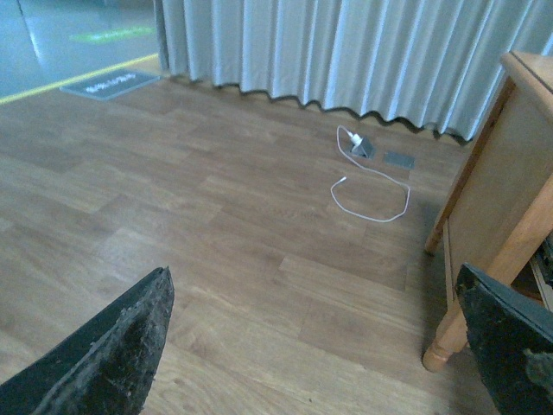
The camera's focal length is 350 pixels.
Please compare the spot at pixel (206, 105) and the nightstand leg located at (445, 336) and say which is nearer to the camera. the nightstand leg located at (445, 336)
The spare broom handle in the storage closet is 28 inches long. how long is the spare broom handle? It's 28 inches long.
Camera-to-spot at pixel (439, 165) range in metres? 1.39 meters
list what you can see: Wood-look floor, pale curtain, white cable, floor outlet, wooden furniture with legs, a dark mat and two gripper fingers.
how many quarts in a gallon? There are 4 quarts in a gallon.
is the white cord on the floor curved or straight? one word Curved
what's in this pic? A wrist-camera view of a wood-look floor with a white cable plugged in near a pale curtain, a piece of wooden furniture on the right, and dark gripper fingers at the bottom corners.
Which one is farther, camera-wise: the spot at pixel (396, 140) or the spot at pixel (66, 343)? the spot at pixel (396, 140)
